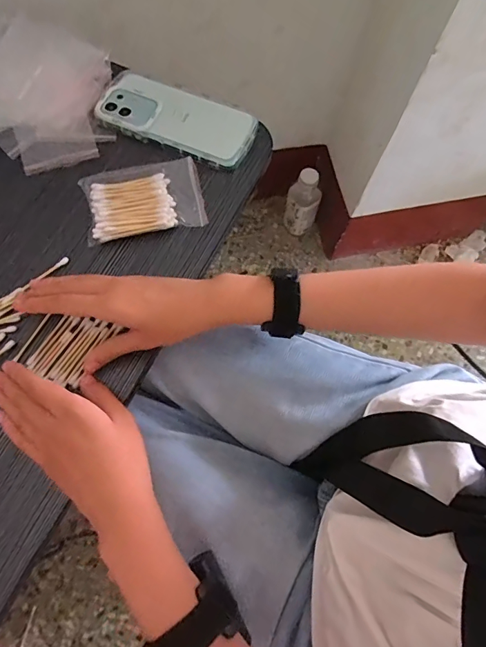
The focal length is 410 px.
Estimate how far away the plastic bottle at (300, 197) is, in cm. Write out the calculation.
Edge pixels: (312, 168), (291, 234)
Actual size across the line of sight ≈ 15.4 cm
Apparent size = √((312 - 291)² + (234 - 168)²) = 69 px
Distance = focal length × actual size / apparent size = 410 × 15.4 / 69 = 91.5 cm
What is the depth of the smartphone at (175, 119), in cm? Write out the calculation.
Edge pixels: (103, 93), (250, 146)
Actual size across the line of sight ≈ 16.9 cm
Apparent size = √((250 - 103)² + (146 - 93)²) = 156 px
Distance = focal length × actual size / apparent size = 410 × 16.9 / 156 = 44.4 cm
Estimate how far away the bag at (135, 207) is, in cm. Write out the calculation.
Edge pixels: (89, 209), (201, 190)
Actual size across the line of sight ≈ 11.1 cm
Apparent size = √((201 - 89)² + (209 - 190)²) = 114 px
Distance = focal length × actual size / apparent size = 410 × 11.1 / 114 = 39.9 cm
